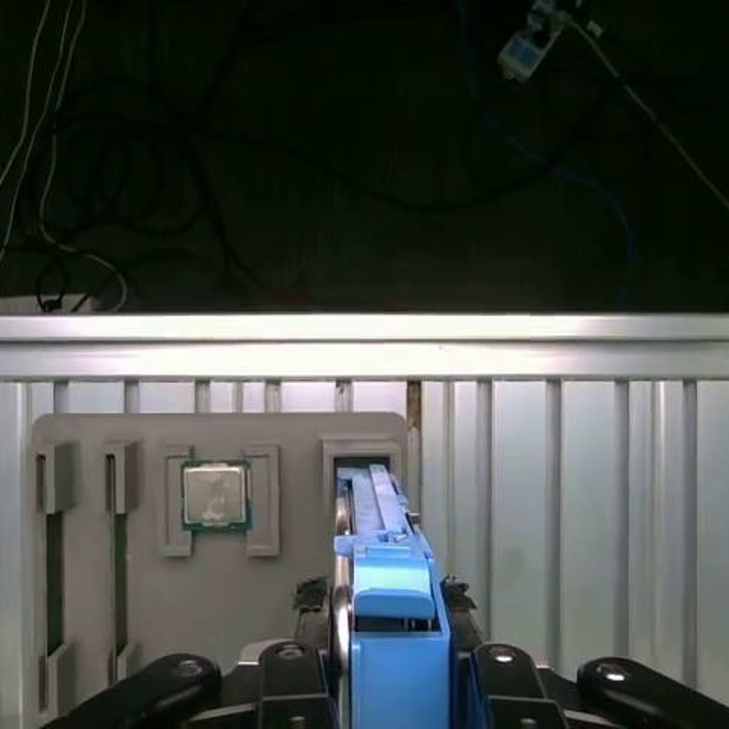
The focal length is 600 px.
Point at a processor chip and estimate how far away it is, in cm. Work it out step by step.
Pixel: (216, 495)
Opposite edges: (216, 462), (216, 530)
Apparent span = 530 - 462 = 68 px
True span ≈ 3.6 cm
Distance = focal length · true span / apparent span = 600 · 3.6 / 68 = 31.8 cm
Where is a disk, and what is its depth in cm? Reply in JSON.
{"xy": [371, 501], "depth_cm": 20.3}
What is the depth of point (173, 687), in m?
0.10
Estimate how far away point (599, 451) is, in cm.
34.3
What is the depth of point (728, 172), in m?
1.18
